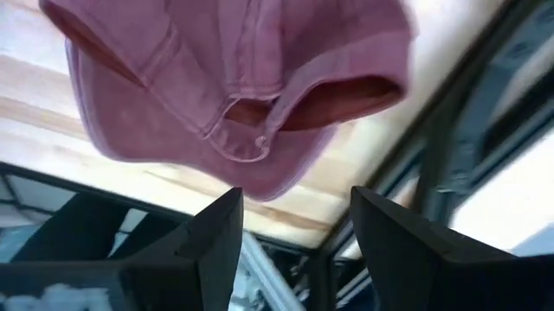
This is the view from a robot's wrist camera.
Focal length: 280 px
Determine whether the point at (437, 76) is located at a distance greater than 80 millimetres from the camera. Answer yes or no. Yes
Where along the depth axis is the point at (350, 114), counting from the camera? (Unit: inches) 6
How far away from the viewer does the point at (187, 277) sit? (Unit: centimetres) 5
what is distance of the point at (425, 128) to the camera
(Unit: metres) 0.21
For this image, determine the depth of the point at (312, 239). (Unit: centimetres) 34
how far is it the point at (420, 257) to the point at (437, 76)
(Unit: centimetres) 17
